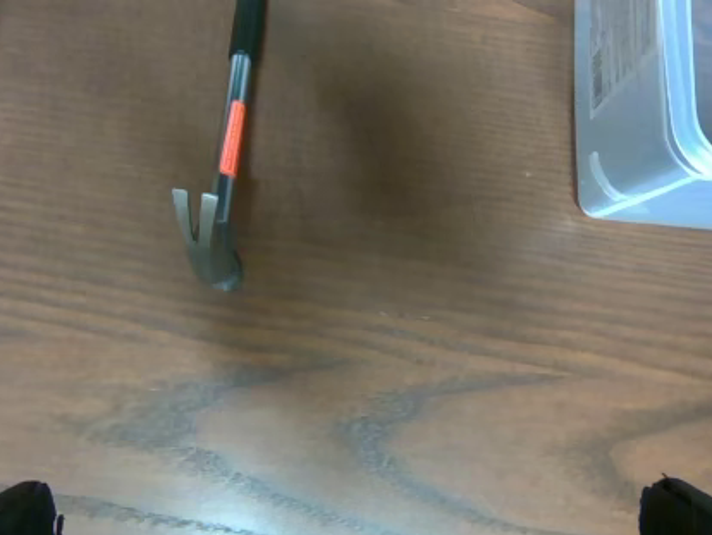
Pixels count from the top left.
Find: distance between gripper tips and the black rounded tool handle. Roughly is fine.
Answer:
Around 9in to the black rounded tool handle.
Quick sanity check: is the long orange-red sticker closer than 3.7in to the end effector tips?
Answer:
nope
